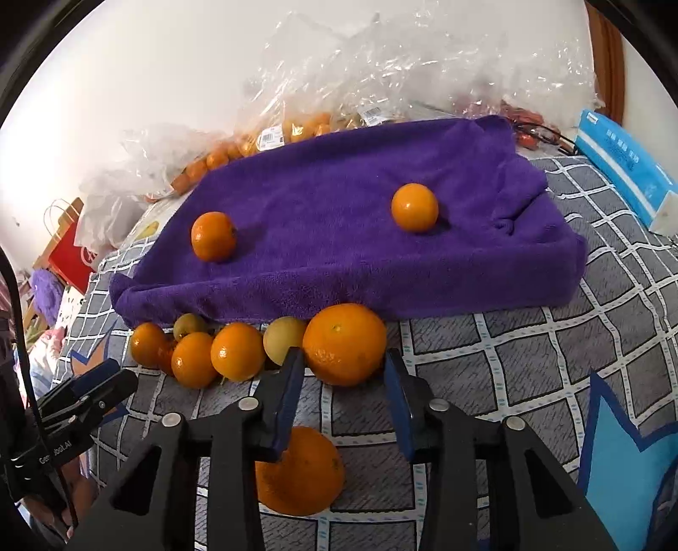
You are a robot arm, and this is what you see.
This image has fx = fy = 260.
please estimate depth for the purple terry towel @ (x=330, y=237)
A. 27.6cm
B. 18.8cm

B

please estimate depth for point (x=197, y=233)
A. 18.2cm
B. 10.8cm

A

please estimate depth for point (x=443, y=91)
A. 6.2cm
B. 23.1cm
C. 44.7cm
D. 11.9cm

B

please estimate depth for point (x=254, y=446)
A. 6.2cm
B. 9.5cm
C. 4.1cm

A

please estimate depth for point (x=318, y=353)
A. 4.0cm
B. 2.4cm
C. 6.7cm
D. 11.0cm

D

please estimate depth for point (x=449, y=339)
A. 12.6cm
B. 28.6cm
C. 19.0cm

A

